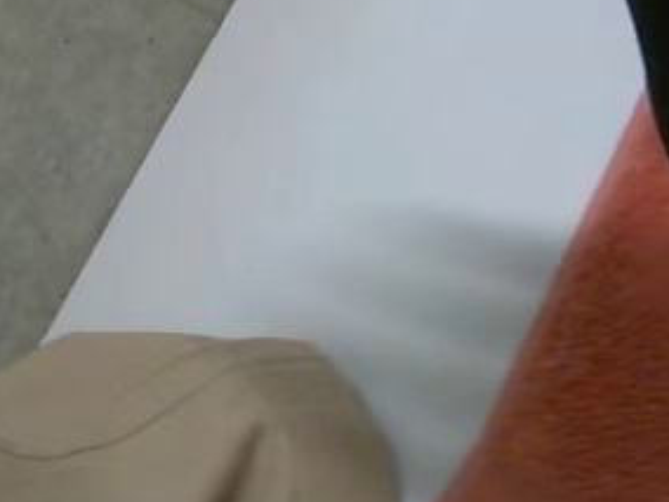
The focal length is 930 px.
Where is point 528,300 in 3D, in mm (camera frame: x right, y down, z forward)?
(55, 14, 285)

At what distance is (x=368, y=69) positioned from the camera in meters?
0.43

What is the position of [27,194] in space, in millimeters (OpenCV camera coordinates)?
(-203, -37, 589)

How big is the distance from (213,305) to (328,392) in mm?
148

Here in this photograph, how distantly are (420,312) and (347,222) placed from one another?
72mm

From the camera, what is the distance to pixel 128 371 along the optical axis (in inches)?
12.43

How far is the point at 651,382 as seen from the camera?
0.795 ft

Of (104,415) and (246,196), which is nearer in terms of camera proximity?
(104,415)

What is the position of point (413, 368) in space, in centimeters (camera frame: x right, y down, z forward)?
(2.4, 3.7, 30.9)

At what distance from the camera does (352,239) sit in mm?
372

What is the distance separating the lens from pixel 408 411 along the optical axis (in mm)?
302

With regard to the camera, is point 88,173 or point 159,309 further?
point 88,173

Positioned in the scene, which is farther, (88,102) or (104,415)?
(88,102)

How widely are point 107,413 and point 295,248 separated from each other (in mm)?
129

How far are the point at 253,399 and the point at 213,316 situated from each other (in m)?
0.15

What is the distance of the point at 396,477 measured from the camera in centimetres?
29.1

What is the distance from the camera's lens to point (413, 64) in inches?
15.71

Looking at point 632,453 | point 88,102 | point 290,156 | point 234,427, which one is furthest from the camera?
point 88,102

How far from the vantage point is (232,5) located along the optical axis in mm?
641

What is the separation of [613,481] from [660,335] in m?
0.04

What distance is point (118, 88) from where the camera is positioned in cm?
61.0

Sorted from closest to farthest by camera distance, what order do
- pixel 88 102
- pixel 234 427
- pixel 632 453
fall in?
pixel 632 453, pixel 234 427, pixel 88 102

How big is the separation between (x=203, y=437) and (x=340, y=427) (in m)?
0.04
